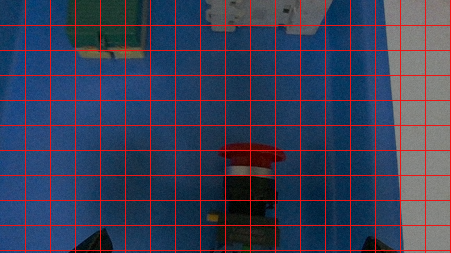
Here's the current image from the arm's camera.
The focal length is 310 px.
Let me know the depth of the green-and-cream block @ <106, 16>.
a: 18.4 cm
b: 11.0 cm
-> a
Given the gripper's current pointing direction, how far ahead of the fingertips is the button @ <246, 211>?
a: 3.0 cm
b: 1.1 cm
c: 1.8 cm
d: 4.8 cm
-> d
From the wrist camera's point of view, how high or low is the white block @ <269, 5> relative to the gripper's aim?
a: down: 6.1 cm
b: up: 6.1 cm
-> b
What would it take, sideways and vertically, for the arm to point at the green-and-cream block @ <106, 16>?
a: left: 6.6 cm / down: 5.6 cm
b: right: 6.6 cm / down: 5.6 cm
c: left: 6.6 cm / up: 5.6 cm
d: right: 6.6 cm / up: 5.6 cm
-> c
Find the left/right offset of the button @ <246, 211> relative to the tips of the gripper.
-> Right: 1.3 cm
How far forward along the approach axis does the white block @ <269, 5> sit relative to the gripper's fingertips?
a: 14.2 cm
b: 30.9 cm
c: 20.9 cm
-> a
